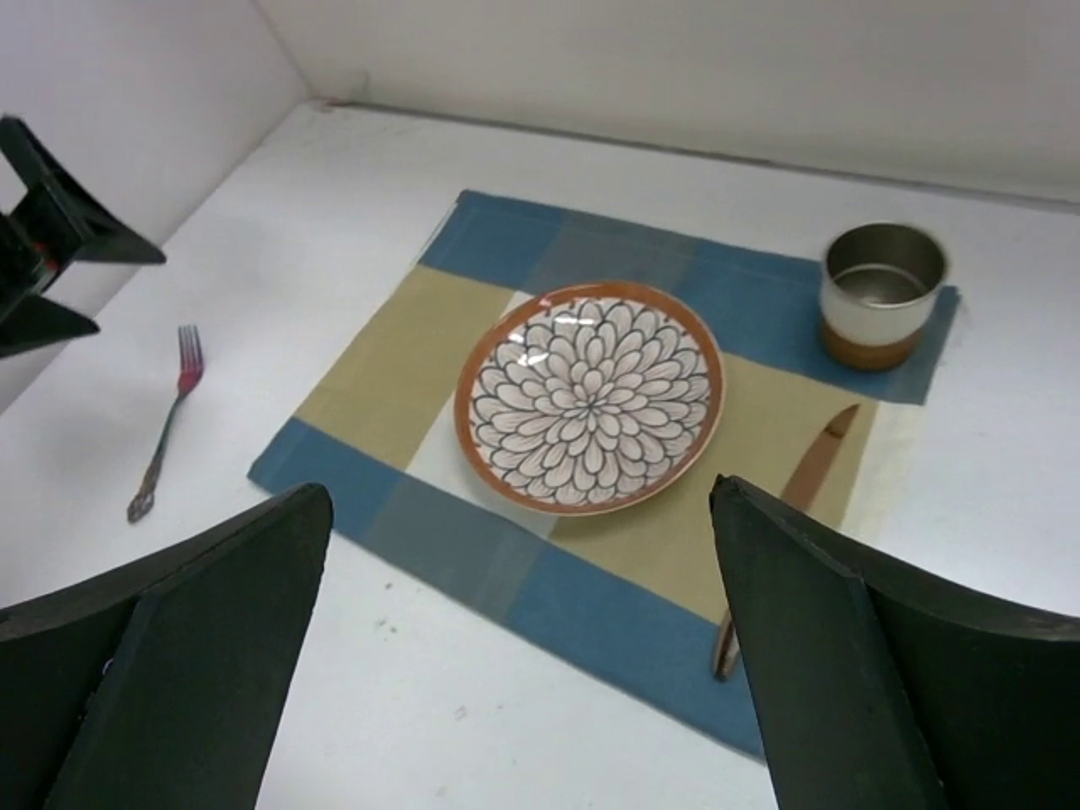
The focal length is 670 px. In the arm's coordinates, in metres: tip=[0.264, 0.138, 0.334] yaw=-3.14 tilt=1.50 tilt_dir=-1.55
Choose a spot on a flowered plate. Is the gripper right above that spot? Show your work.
Flowered plate: at (591, 397)
Where the gripper would land: (661, 740)
Offset right in the picture ≈ -0.027 m
Offset up in the picture ≈ 0.244 m
Picture right, in the arm's axes = (cos(yaw), sin(yaw)) = (cos(-3.14), sin(-3.14)) = (-1.000, -0.002)
Picture up, in the arm's axes = (-sin(yaw), cos(yaw)) = (0.002, -1.000)
Move = offset right × picture right + offset up × picture up = -0.027 × (-1.000, -0.002) + 0.244 × (0.002, -1.000) = (0.027, -0.244) m
Target = tip + move = (0.264, 0.138) + (0.027, -0.244) = (0.291, -0.106) m
Length of the move = √(0.027² + (-0.244)²) = 0.245 m
Lined up (within 0.02 m)? 0.245 ≥ 0.02, so no
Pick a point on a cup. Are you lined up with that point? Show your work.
Cup: at (883, 279)
Where the gripper would land: (661, 740)
Offset right in the picture ≈ 0.195 m
Offset up in the picture ≈ 0.285 m
Picture right, in the arm's axes = (cos(yaw), sin(yaw)) = (cos(-3.14), sin(-3.14)) = (-1.000, -0.002)
Picture up, in the arm's axes = (-sin(yaw), cos(yaw)) = (0.002, -1.000)
Move = offset right × picture right + offset up × picture up = 0.195 × (-1.000, -0.002) + 0.285 × (0.002, -1.000) = (-0.194, -0.285) m
Target = tip + move = (0.264, 0.138) + (-0.194, -0.285) = (0.070, -0.147) m
Length of the move = √((-0.194)² + (-0.285)²) = 0.345 m
Lined up (within 0.02 m)? 0.345 ≥ 0.02, so no
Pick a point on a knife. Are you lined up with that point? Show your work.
Knife: at (800, 490)
Where the gripper would land: (661, 740)
Offset right in the picture ≈ 0.110 m
Offset up in the picture ≈ 0.148 m
Picture right, in the arm's axes = (cos(yaw), sin(yaw)) = (cos(-3.14), sin(-3.14)) = (-1.000, -0.002)
Picture up, in the arm's axes = (-sin(yaw), cos(yaw)) = (0.002, -1.000)
Move = offset right × picture right + offset up × picture up = 0.110 × (-1.000, -0.002) + 0.148 × (0.002, -1.000) = (-0.110, -0.148) m
Target = tip + move = (0.264, 0.138) + (-0.110, -0.148) = (0.154, -0.010) m
Length of the move = √((-0.110)² + (-0.148)²) = 0.184 m
Lined up (within 0.02 m)? 0.184 ≥ 0.02, so no
